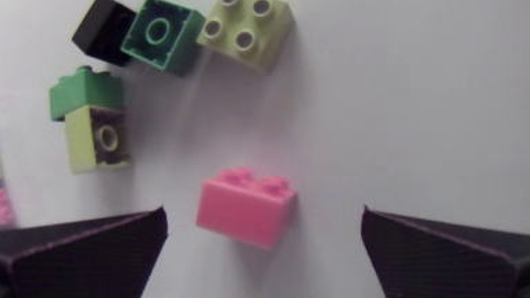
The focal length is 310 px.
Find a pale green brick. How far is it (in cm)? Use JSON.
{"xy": [247, 24], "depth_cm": 12.7}
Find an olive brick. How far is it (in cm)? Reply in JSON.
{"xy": [95, 137], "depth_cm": 13.8}
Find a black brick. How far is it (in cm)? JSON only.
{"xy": [100, 24], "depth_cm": 13.4}
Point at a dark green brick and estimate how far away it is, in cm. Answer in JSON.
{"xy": [163, 33], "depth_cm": 14.3}
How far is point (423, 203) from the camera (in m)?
0.123
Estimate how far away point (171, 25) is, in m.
0.136
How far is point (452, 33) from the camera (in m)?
0.121
